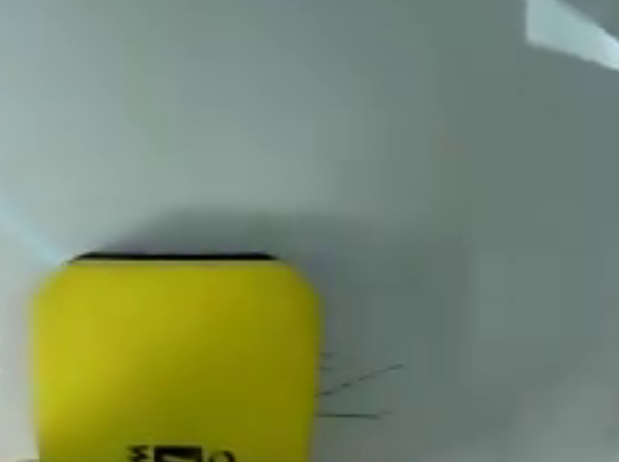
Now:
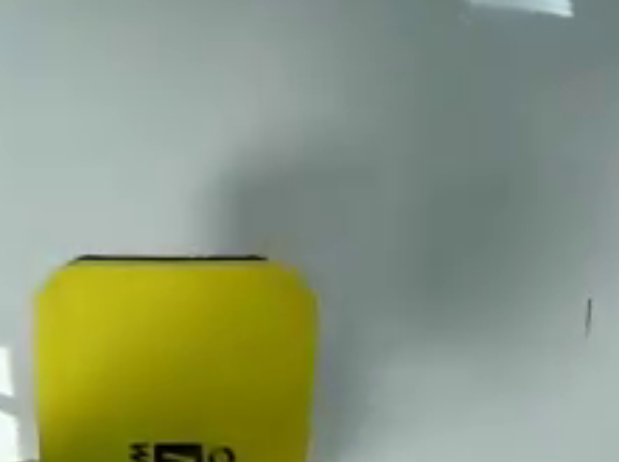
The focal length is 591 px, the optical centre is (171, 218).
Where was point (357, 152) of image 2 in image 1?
hidden
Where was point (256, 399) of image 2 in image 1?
moved
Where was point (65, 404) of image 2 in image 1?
moved
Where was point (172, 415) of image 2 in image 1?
moved
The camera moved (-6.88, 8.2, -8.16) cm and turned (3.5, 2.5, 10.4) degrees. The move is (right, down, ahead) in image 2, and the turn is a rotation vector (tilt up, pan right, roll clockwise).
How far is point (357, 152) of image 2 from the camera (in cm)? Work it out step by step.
Same point in image 1: hidden, so can't triangulate
Estimated depth ≈ 20.2 cm
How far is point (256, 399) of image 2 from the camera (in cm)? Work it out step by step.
Same point in image 1: it moved, so can't triangulate
Estimated depth ≈ 9.2 cm
